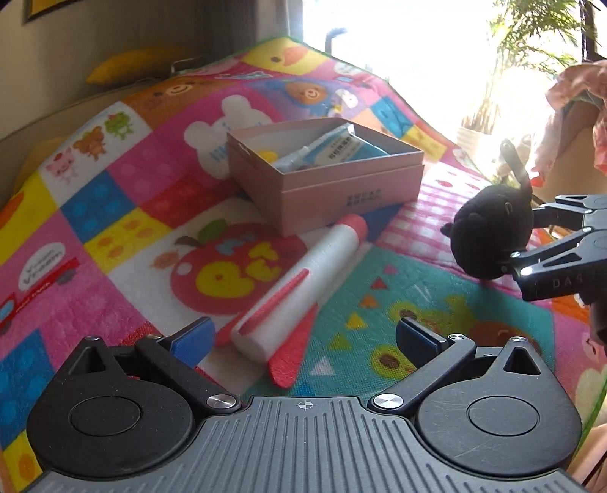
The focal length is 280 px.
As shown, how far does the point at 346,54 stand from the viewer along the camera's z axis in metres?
2.514

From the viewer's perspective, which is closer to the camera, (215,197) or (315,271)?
(315,271)

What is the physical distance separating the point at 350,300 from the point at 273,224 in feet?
0.413

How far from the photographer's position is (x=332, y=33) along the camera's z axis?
8.085 ft

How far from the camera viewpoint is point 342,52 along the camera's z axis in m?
2.553

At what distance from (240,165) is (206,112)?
0.528 feet

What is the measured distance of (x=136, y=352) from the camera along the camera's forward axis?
8.3 centimetres

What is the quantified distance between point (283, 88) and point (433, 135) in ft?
1.243

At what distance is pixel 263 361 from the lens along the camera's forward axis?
0.158 m

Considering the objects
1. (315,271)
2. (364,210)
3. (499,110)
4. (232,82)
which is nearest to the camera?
(315,271)

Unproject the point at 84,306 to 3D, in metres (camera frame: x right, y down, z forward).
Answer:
(-0.204, 0.053, 0.202)

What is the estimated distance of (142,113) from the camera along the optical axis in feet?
1.247

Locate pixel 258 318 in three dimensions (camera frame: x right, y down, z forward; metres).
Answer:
(-0.026, 0.039, 0.159)

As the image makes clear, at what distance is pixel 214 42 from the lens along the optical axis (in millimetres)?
811

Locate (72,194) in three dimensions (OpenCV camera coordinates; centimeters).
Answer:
(-34.3, -8.3, 31.1)

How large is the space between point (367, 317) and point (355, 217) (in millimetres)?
98

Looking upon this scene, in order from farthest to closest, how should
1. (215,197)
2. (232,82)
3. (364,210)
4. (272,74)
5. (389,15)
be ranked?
(389,15)
(272,74)
(232,82)
(215,197)
(364,210)

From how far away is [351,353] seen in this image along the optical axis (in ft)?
0.580

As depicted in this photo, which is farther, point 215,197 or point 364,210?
point 215,197

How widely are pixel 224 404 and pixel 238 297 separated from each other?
0.529ft

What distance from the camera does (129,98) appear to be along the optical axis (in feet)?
1.294

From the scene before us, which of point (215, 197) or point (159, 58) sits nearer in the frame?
point (215, 197)

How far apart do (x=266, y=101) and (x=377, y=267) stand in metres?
0.374
